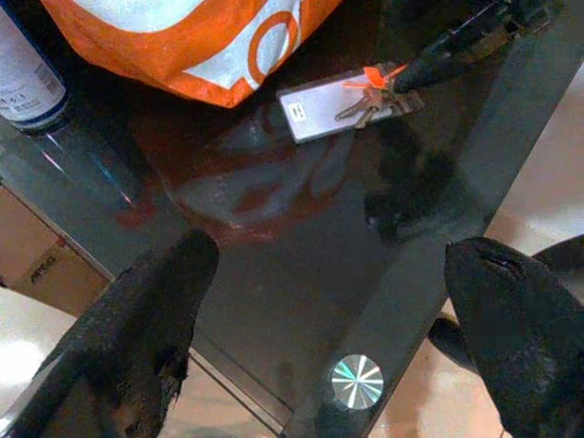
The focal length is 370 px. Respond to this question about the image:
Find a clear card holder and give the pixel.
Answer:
(315, 94)

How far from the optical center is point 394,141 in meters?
0.28

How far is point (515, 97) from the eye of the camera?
279 mm

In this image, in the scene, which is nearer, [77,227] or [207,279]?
[207,279]

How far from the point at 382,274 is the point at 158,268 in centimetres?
17.9

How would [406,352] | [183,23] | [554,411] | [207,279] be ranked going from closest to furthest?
[554,411]
[207,279]
[406,352]
[183,23]

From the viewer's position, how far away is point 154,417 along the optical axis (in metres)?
0.07

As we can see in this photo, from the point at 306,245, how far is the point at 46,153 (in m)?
0.23

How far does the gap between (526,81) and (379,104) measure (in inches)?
4.48

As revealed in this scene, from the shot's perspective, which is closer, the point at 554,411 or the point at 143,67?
the point at 554,411

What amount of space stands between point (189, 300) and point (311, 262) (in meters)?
0.16

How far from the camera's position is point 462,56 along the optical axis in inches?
9.93

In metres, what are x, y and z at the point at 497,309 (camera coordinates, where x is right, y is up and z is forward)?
(0.041, -0.019, 0.075)

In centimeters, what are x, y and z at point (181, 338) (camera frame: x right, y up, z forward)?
(-2.4, -2.5, 7.8)

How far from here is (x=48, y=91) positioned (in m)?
0.31

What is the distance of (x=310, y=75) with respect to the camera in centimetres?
32.4

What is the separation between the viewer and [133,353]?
62mm

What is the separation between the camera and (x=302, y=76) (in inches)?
12.74
